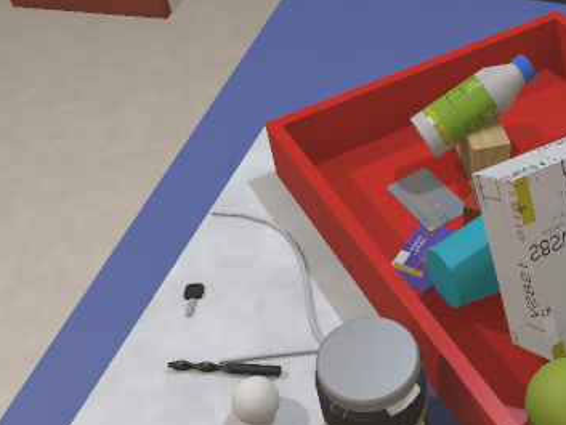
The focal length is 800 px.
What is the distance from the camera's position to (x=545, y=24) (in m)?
0.94

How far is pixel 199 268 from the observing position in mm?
845

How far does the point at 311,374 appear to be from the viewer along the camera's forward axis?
728 mm

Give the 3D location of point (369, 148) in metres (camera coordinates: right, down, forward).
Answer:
(0.101, -0.075, 0.931)

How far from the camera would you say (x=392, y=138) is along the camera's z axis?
93.7 centimetres

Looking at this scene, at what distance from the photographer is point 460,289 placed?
694mm

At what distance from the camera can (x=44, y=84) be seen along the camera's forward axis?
2.62 meters

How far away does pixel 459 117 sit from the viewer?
0.81 m

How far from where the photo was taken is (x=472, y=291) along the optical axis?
698 mm

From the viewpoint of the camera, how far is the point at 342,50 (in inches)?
43.10

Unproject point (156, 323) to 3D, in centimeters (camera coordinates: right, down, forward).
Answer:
(-11.7, 10.5, 80.4)
